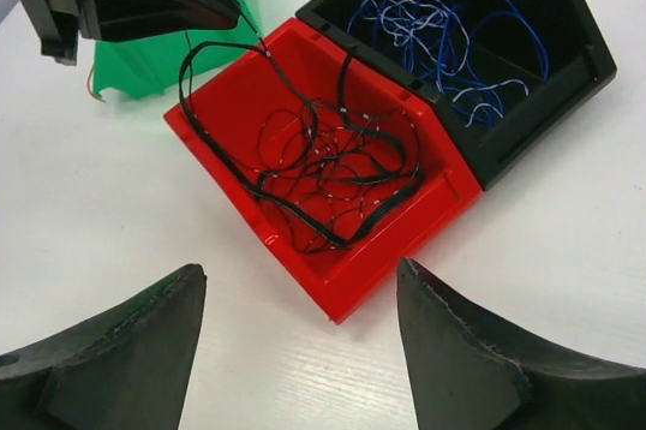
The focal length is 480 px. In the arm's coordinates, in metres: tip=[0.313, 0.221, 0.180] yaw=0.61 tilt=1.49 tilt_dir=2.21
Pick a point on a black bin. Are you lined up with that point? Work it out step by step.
Black bin: at (549, 1)
Spot straight below the gripper: (391, 393)
Gap right in the picture: about 0.136 m
Gap up in the picture: about 0.208 m
Picture right, in the arm's axes = (cos(yaw), sin(yaw)) = (cos(0.61), sin(0.61)) = (0.820, 0.573)
Picture up, in the arm's axes = (-sin(yaw), cos(yaw)) = (-0.573, 0.820)
Move = gap right * picture right + gap up * picture up = 0.136 * (0.820, 0.573) + 0.208 * (-0.573, 0.820) = (-0.008, 0.248) m
Goal = tip + move = (0.313, 0.221) + (-0.008, 0.248) = (0.305, 0.469) m
Distance to move = sqrt((-0.008)^2 + 0.248^2) = 0.248 m
Lined up (within 0.02 m)? 0.248 >= 0.02, so no
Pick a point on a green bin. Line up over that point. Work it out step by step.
Green bin: at (138, 67)
Spot straight below the gripper: (391, 393)
Gap right in the picture: about -0.196 m
Gap up in the picture: about 0.293 m
Picture right, in the arm's axes = (cos(yaw), sin(yaw)) = (cos(0.61), sin(0.61)) = (0.820, 0.573)
Picture up, in the arm's axes = (-sin(yaw), cos(yaw)) = (-0.573, 0.820)
Move = gap right * picture right + gap up * picture up = -0.196 * (0.820, 0.573) + 0.293 * (-0.573, 0.820) = (-0.329, 0.128) m
Goal = tip + move = (0.313, 0.221) + (-0.329, 0.128) = (-0.016, 0.349) m
Distance to move = sqrt((-0.329)^2 + 0.128^2) = 0.353 m
Lined up before the move (within 0.02 m)? 0.353 >= 0.02, so no
